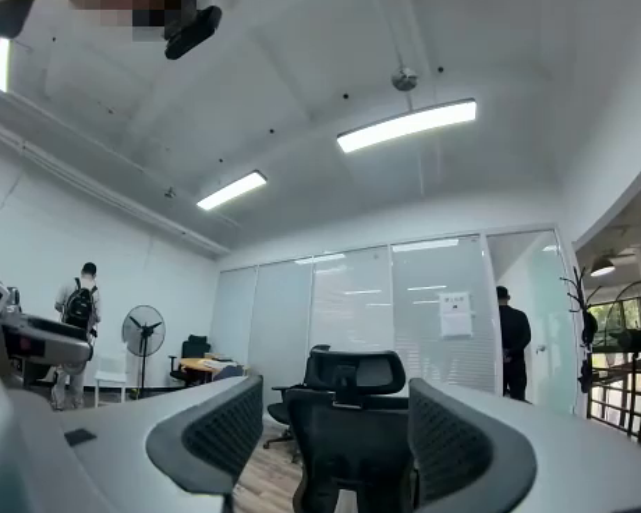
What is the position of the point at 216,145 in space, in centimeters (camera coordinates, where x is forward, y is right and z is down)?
(273.2, -146.8, -159.2)

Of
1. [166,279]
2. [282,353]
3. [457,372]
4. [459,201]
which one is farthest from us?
[166,279]

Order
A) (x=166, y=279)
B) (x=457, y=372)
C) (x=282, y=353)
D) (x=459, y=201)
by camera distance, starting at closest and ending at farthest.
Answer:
(x=457, y=372) < (x=459, y=201) < (x=282, y=353) < (x=166, y=279)

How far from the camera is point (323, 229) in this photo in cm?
295.0

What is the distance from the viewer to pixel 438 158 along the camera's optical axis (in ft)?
7.041

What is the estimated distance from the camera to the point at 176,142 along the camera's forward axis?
264.9 cm

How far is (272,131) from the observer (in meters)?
2.537

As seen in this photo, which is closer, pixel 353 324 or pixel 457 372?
pixel 457 372

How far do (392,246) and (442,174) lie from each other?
1.130 m

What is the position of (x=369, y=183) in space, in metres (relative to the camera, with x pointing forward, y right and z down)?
(2.838, 0.673, -1.026)

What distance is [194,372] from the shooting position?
2.474 meters

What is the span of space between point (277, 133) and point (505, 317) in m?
3.302

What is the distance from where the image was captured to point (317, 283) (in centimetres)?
270.3

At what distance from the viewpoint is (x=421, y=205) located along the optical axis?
2358 mm

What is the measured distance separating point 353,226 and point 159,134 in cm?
307.9

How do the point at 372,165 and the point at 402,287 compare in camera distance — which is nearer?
the point at 402,287

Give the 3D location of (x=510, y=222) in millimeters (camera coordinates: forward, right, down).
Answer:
(1761, 2002, -427)

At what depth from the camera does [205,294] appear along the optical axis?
356.6 centimetres

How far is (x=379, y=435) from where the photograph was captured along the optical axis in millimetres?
498

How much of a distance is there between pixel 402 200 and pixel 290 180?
64.48 inches

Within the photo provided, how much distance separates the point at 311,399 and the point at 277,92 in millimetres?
2810

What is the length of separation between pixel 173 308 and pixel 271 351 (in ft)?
6.156

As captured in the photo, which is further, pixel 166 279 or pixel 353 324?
pixel 166 279
